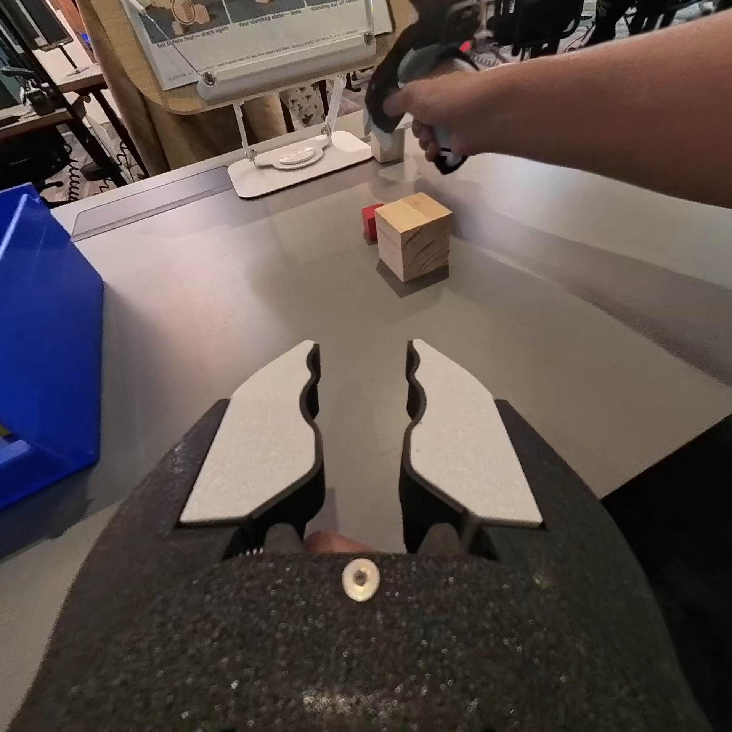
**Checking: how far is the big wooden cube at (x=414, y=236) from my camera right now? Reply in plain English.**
Relative to the camera, the big wooden cube at (x=414, y=236) sits at a depth of 25.9 cm.

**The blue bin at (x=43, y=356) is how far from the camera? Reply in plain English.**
Measured from the camera, the blue bin at (x=43, y=356) is 20.6 cm away.

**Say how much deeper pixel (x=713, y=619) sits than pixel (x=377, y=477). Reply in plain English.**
The camera's distance to pixel (x=713, y=619) is greater than its distance to pixel (x=377, y=477) by 3.2 cm.

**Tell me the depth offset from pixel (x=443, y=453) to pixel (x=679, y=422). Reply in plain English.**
Along the optical axis, pixel (x=679, y=422) is offset behind pixel (x=443, y=453) by 10.4 cm.

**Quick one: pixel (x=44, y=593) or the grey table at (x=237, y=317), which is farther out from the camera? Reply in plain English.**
Out of the grey table at (x=237, y=317) and pixel (x=44, y=593), the one further from the camera is the grey table at (x=237, y=317).

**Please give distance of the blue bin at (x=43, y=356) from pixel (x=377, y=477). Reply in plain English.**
A string stretched from the blue bin at (x=43, y=356) to pixel (x=377, y=477) would measure 23.5 cm.

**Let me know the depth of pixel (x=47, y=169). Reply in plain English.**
Along the camera's viewing axis, pixel (x=47, y=169) is 194.4 cm out.

